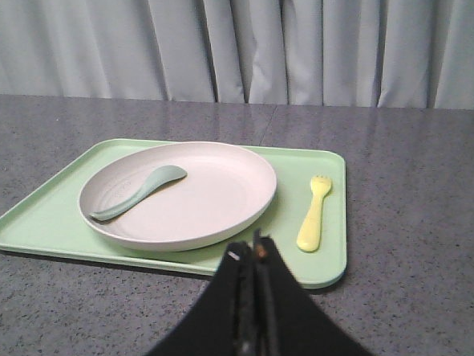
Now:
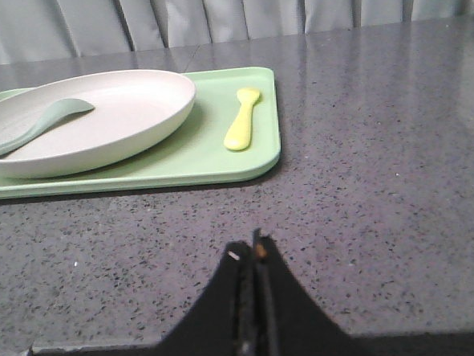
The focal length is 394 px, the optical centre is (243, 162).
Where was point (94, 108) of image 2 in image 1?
[186, 174]
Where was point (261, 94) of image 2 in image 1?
[331, 186]
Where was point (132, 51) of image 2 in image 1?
[216, 103]
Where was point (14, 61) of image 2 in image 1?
[115, 97]
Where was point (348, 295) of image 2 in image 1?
out of view
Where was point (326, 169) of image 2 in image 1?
[384, 291]
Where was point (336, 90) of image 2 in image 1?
[402, 192]
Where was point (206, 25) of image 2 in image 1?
[285, 87]
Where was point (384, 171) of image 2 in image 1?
[437, 305]
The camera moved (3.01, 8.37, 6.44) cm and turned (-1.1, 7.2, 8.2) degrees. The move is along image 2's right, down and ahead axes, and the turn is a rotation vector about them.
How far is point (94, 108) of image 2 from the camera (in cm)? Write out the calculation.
Match in image 1: (186, 174)
Lens distortion: small
With the camera's turn undone = (186, 174) rotated by (1.1, -7.2, -8.2) degrees = (136, 178)
Disparity in y = 178 - 108 = 70 px
Pixels from centre = 178 - 162 = 16 px
Depth = (focal length * move down - pixels from centre * move ahead) / disparity = (394 * 8.37 - 16 * 6.44) / 70 = (3297.78 - 103.04) / 70 = 3194.74 / 70 = 45.6 cm
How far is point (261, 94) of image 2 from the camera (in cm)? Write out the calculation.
Match in image 1: (331, 186)
Lens distortion: small
With the camera's turn undone = (331, 186) rotated by (1.1, -7.2, -8.2) degrees = (282, 169)
Disparity in y = 169 - 94 = 75 px
Pixels from centre = 169 - 162 = 7 px
Depth = (focal length * move down - pixels from centre * move ahead) / disparity = (394 * 8.37 - 7 * 6.44) / 75 = (3297.78 - 45.08) / 75 = 3252.7 / 75 = 43.4 cm
